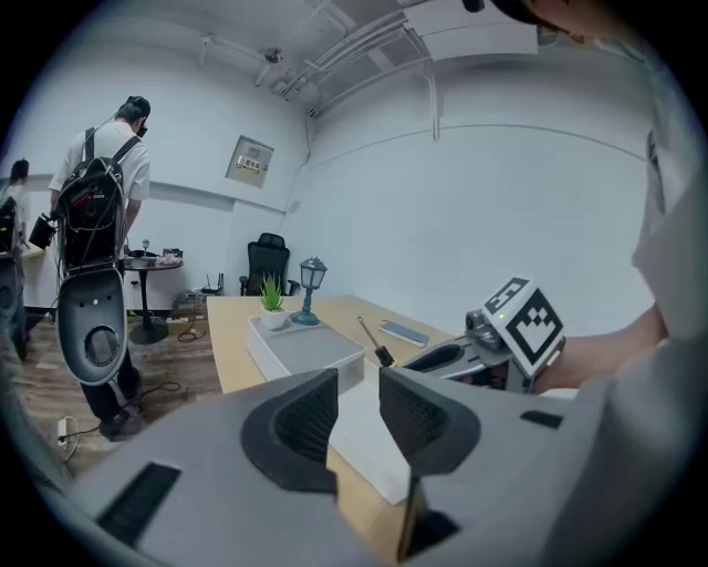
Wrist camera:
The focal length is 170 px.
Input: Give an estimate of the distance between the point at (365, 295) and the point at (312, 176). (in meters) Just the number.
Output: 1.644
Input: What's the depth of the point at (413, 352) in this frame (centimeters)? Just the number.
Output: 58.9
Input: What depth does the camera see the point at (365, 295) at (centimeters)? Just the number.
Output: 130.5
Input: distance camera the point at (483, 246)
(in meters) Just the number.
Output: 0.785
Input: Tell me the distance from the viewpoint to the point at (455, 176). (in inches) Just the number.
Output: 34.0
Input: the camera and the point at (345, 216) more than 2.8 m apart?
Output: No.
